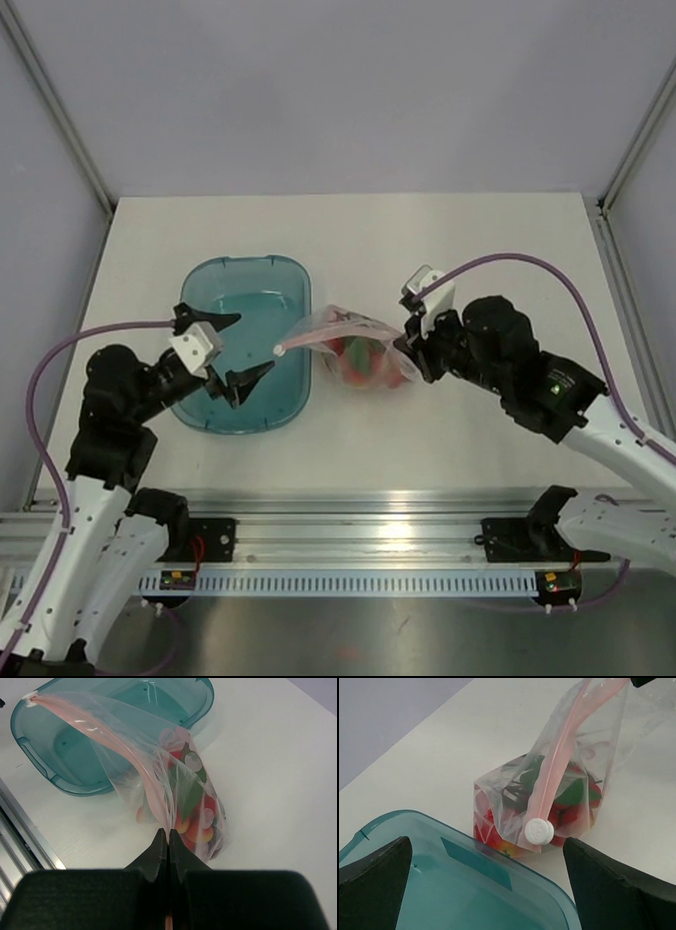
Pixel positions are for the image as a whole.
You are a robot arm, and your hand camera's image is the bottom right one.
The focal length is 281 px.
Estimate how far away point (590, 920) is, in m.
0.115
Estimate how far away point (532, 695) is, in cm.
71.9
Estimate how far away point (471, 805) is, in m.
0.531
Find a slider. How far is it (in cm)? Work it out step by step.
Location: (538, 830)
Opposite edges: (524, 827), (552, 836)
Size in pixels = √((552 − 524)² + (836 − 827)²) = 29 px
Actual size ≈ 1.9 cm
Depth = focal length × actual size / size in pixels = 281 × 1.9 / 29 = 18.4 cm
